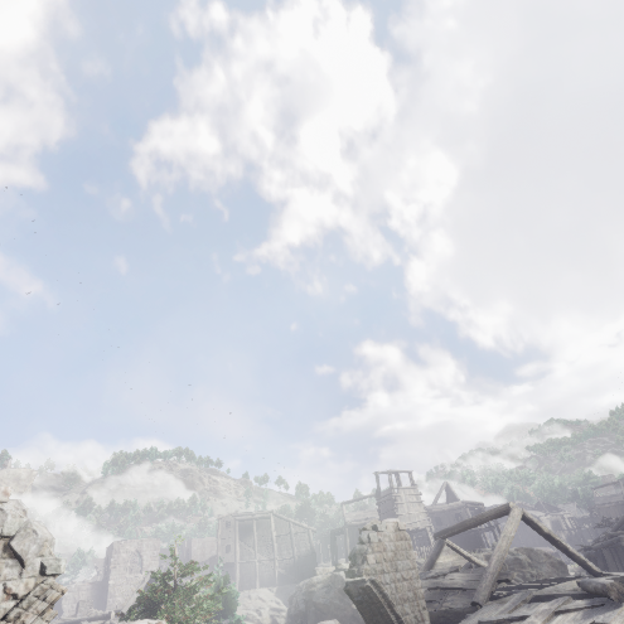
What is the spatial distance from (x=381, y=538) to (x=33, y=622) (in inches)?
383

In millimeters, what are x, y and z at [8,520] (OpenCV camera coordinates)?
(-5105, 3573, 6608)

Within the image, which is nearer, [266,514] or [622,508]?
[266,514]

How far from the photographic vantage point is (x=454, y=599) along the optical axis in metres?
13.4

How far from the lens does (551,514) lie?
71.8 m

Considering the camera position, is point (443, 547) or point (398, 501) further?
point (398, 501)

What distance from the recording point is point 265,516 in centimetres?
5051

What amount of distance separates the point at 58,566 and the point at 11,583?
647 millimetres

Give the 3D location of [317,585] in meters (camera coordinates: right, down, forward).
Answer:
(0.42, 20.32, 27.80)

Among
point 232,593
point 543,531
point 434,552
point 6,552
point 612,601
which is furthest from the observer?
point 232,593

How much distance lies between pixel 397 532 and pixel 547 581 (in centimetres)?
1117

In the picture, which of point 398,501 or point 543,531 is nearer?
point 543,531

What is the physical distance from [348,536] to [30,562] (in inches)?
1801

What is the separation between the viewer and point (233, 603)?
858 inches

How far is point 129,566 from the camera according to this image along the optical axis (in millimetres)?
55421

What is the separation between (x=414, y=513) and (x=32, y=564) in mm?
38117

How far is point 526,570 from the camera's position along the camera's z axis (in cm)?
3100

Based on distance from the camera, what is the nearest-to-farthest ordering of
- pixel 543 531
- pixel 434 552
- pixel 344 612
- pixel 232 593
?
pixel 543 531 → pixel 434 552 → pixel 232 593 → pixel 344 612

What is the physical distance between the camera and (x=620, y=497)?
218 feet

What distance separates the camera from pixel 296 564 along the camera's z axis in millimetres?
49116

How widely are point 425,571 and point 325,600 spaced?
42.7ft

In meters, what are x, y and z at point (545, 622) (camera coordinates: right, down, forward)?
(5.79, 7.76, 9.18)

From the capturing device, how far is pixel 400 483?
42.3m
